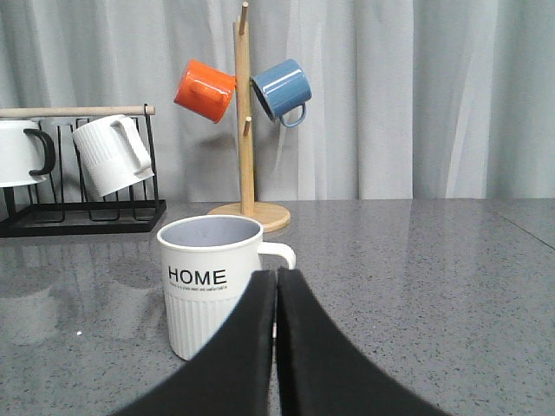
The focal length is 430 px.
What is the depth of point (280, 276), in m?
0.11
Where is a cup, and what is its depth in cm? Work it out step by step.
Pixel: (114, 156)
Endpoints: (98, 119), (127, 186)
Size in the image = sqrt((127 - 98)**2 + (186 - 119)**2) = 73 px
Physical size ~ 9.8 cm
Distance from the camera = focal length * physical size / size in the image = 430 * 9.8 / 73 = 57.7 cm
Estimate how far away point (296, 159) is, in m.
0.74
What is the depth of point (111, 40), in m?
0.72
